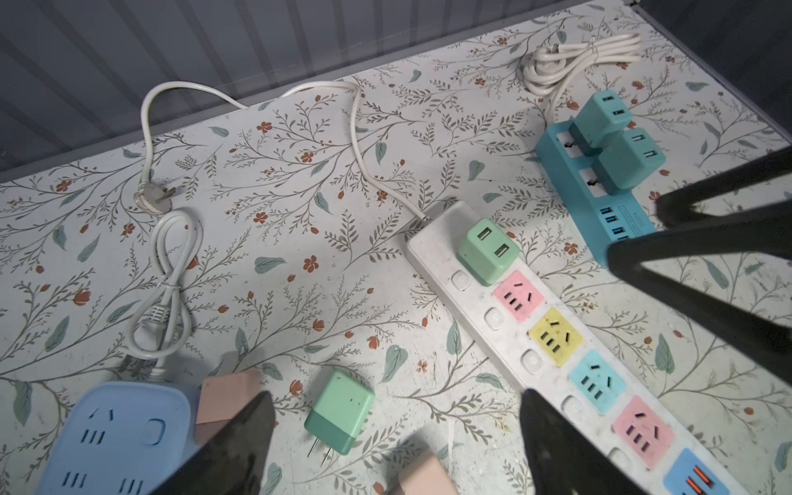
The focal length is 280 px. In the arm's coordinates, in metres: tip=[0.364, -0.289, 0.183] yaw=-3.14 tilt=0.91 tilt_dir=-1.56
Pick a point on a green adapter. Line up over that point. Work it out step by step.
Green adapter: at (488, 251)
Going straight down, the gripper lands at: (396, 395)
Offset right in the image ~ 0.072 m
Offset up in the image ~ 0.095 m
Image right, in the arm's axes = (cos(yaw), sin(yaw)) = (cos(-3.14), sin(-3.14)) = (-1.000, -0.002)
Image up, in the arm's axes = (-sin(yaw), cos(yaw)) = (0.002, -1.000)
Move = offset right * image right + offset up * image up = 0.072 * (-1.000, -0.002) + 0.095 * (0.002, -1.000) = (-0.072, -0.095) m
Target = tip + move = (0.364, -0.289) + (-0.072, -0.095) = (0.292, -0.384) m
Distance to move = sqrt((-0.072)**2 + (-0.095)**2) = 0.119 m
Lined up before moving (within 0.02 m)? 0.119 >= 0.02, so no
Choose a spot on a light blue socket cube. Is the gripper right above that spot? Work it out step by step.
Light blue socket cube: at (595, 378)
Going straight down, the gripper lands at: (396, 395)
Offset right in the image ~ 0.162 m
Offset up in the image ~ 0.012 m
Image right, in the arm's axes = (cos(yaw), sin(yaw)) = (cos(-3.14), sin(-3.14)) = (-1.000, -0.002)
Image up, in the arm's axes = (-sin(yaw), cos(yaw)) = (0.002, -1.000)
Move = offset right * image right + offset up * image up = 0.162 * (-1.000, -0.002) + 0.012 * (0.002, -1.000) = (-0.162, -0.012) m
Target = tip + move = (0.364, -0.289) + (-0.162, -0.012) = (0.202, -0.301) m
Distance to move = sqrt((-0.162)**2 + (-0.012)**2) = 0.162 m
Lined up (within 0.02 m)? 0.162 >= 0.02, so no
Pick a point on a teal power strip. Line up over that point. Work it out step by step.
Teal power strip: at (611, 219)
Going straight down, the gripper lands at: (396, 395)
Offset right in the image ~ 0.219 m
Offset up in the image ~ 0.150 m
Image right, in the arm's axes = (cos(yaw), sin(yaw)) = (cos(-3.14), sin(-3.14)) = (-1.000, -0.002)
Image up, in the arm's axes = (-sin(yaw), cos(yaw)) = (0.002, -1.000)
Move = offset right * image right + offset up * image up = 0.219 * (-1.000, -0.002) + 0.150 * (0.002, -1.000) = (-0.219, -0.150) m
Target = tip + move = (0.364, -0.289) + (-0.219, -0.150) = (0.145, -0.439) m
Distance to move = sqrt((-0.219)**2 + (-0.150)**2) = 0.265 m
Lined up before moving (within 0.02 m)? 0.265 >= 0.02, so no
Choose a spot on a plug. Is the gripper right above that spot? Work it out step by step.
Plug: at (631, 157)
Going straight down, the gripper lands at: (396, 395)
Offset right in the image ~ 0.217 m
Offset up in the image ~ 0.184 m
Image right, in the arm's axes = (cos(yaw), sin(yaw)) = (cos(-3.14), sin(-3.14)) = (-1.000, -0.002)
Image up, in the arm's axes = (-sin(yaw), cos(yaw)) = (0.002, -1.000)
Move = offset right * image right + offset up * image up = 0.217 * (-1.000, -0.002) + 0.184 * (0.002, -1.000) = (-0.217, -0.184) m
Target = tip + move = (0.364, -0.289) + (-0.217, -0.184) = (0.147, -0.473) m
Distance to move = sqrt((-0.217)**2 + (-0.184)**2) = 0.285 m
Lined up (within 0.02 m)? 0.285 >= 0.02, so no
